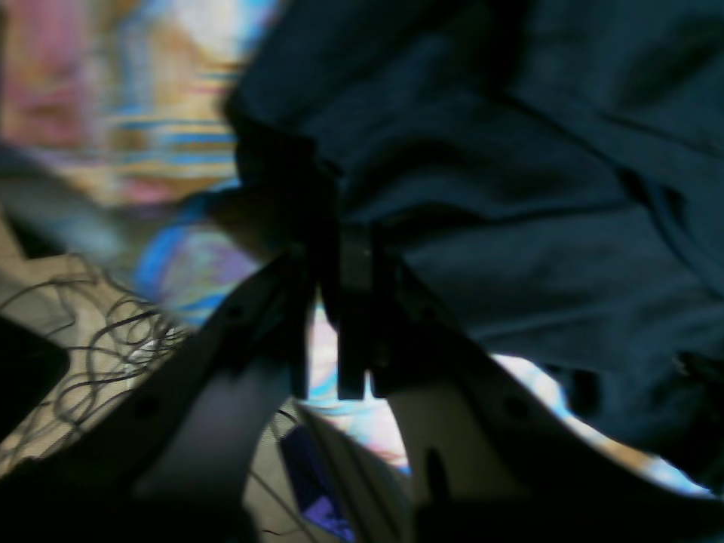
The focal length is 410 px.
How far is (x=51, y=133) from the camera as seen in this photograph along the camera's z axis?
0.306ft

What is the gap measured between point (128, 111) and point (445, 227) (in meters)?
0.100

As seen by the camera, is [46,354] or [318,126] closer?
[318,126]

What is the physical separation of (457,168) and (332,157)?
0.147 feet

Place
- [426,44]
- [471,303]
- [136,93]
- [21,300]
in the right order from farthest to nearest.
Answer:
[21,300], [471,303], [426,44], [136,93]

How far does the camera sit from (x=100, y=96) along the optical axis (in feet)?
0.312

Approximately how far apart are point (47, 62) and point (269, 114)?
52 mm

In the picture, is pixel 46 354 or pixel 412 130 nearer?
pixel 412 130

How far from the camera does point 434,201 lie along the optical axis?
137 mm

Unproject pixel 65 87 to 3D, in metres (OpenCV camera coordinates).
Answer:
(-0.069, -0.043, 0.092)

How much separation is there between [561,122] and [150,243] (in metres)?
0.140

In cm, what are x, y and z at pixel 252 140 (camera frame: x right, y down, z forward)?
(-3.1, -3.7, 11.4)

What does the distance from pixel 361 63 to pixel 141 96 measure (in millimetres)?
61

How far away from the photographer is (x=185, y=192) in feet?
0.366

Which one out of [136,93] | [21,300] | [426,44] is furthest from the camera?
[21,300]

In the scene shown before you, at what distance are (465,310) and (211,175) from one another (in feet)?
0.339

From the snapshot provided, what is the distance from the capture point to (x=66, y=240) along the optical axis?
104 mm

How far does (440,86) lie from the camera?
0.409ft

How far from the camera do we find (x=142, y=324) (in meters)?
0.819

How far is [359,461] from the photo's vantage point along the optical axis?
50.1 centimetres

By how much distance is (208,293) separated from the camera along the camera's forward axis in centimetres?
12.4

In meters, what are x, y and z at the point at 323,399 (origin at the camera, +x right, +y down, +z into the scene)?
(-0.016, 0.051, 0.161)

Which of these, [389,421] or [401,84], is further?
[389,421]
